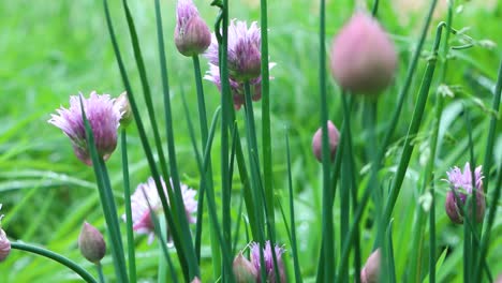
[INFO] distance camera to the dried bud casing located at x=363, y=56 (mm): 336
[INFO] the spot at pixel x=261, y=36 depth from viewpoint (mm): 514
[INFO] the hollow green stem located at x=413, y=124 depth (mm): 499
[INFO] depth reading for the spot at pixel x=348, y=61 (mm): 338
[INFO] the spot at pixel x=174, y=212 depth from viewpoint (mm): 488
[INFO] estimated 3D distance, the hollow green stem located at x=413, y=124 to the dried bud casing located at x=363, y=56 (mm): 168
